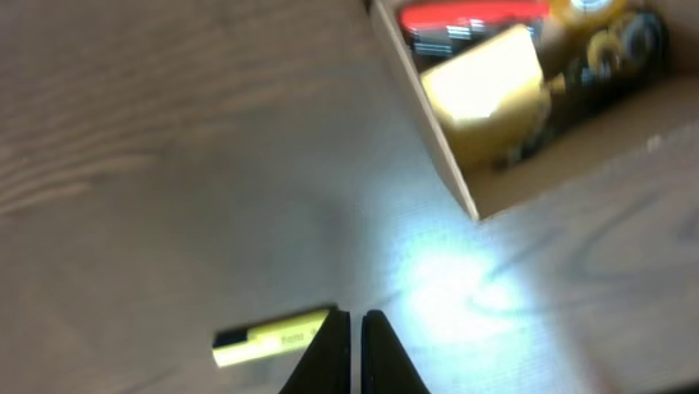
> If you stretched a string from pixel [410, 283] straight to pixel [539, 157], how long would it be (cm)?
15.1 cm.
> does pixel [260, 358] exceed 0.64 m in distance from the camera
No.
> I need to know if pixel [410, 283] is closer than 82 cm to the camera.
Yes.
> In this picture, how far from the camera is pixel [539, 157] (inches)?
10.8 in.
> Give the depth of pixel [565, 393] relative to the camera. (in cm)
39.3 cm.
